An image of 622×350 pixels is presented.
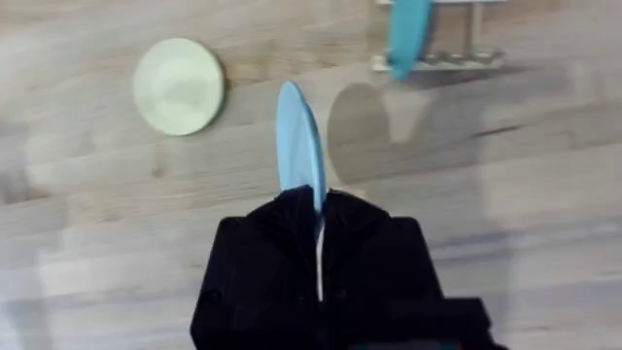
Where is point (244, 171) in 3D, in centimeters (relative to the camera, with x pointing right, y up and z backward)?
(-8.6, -0.2, -43.3)

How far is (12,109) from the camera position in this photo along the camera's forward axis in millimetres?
479

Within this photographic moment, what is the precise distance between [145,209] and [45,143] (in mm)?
167

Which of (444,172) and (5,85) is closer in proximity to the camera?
(444,172)

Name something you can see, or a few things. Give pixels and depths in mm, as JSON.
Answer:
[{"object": "teal plate", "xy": [406, 37], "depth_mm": 322}]

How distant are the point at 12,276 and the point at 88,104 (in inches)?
11.02

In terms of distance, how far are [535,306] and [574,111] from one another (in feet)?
0.711

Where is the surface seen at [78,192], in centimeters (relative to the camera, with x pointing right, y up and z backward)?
(-31.7, -3.1, -47.5)

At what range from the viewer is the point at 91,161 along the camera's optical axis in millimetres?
467

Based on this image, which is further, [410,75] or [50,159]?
[50,159]

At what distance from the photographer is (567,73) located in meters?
0.364

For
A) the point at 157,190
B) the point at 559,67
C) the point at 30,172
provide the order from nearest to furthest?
the point at 559,67 → the point at 157,190 → the point at 30,172

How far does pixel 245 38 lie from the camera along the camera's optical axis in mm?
416

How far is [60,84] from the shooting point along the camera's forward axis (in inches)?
18.22

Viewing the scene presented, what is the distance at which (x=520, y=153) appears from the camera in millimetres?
380

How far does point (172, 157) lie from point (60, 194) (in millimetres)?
175

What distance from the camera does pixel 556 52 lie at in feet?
1.193

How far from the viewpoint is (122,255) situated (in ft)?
1.554
